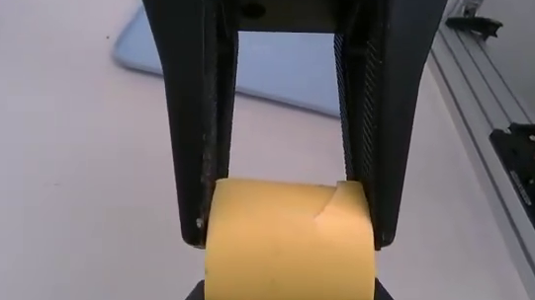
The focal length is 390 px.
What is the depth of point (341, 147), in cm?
47.1
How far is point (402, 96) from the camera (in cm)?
7.3
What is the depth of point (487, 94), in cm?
60.6
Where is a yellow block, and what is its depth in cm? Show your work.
Pixel: (289, 243)
Edges: (205, 286), (374, 286)
Span in the image = 374 - 205 = 169 px
Actual span ≈ 3.2 cm
Distance = focal length * actual span / span in the image = 390 * 3.2 / 169 = 7.4 cm
